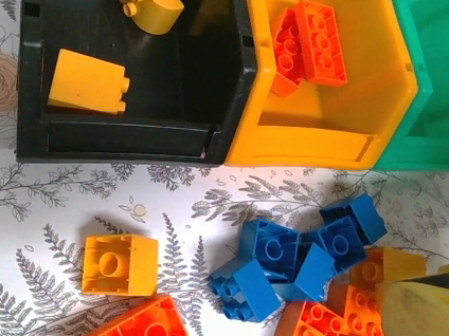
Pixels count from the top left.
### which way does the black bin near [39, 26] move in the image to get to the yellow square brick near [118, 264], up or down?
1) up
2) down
2)

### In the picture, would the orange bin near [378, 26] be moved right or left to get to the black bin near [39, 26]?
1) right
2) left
2)

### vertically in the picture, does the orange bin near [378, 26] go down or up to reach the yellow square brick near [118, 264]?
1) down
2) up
1)

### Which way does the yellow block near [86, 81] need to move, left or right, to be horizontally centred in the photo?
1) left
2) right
2)

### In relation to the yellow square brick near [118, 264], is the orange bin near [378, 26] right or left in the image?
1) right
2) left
1)

